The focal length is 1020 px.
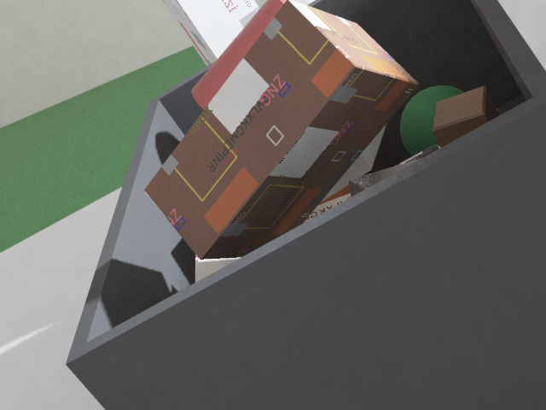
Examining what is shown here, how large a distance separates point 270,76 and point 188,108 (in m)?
0.342

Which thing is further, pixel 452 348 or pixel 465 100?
pixel 465 100

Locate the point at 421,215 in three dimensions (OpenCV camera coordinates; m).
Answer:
(0.076, 0.005, 0.521)

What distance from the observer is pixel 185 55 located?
446.9 cm

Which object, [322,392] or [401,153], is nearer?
[322,392]

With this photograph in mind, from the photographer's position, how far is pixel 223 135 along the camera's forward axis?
594 millimetres

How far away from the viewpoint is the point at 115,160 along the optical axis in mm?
3775

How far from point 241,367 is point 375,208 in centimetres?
12.1

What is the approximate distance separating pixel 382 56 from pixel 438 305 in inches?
6.26

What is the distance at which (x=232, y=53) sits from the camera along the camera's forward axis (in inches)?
31.58

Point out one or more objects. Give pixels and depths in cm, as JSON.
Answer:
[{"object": "box", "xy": [279, 132], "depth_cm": 57.4}]

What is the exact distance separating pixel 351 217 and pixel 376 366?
94mm

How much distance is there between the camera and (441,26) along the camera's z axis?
0.875 meters

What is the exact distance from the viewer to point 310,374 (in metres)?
0.567

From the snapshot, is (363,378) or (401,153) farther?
(401,153)

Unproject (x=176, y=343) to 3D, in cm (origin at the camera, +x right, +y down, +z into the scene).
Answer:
(-5.3, 7.6, 55.8)

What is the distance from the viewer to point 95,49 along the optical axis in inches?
189.70

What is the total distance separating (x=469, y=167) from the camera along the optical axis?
50.9 cm
